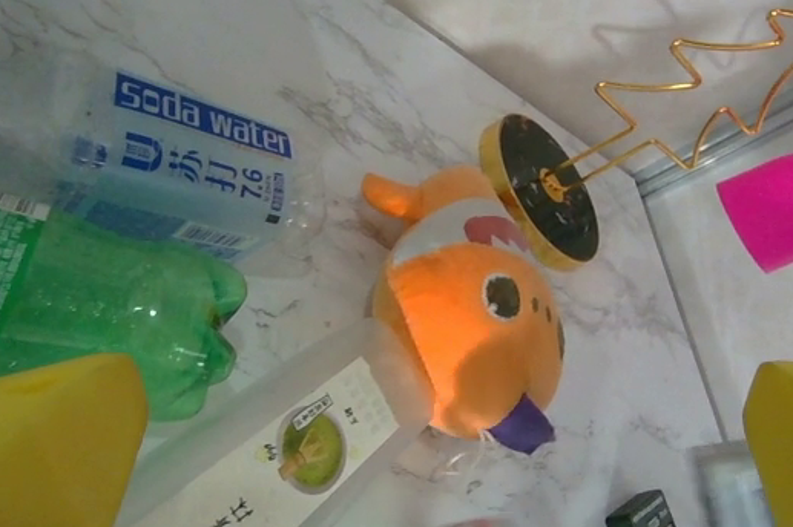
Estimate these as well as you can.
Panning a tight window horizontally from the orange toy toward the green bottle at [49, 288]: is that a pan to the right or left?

left

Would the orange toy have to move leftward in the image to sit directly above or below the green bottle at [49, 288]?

yes

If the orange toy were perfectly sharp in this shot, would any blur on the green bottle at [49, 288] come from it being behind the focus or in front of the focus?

in front of the focus

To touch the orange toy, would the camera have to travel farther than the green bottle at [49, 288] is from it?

yes

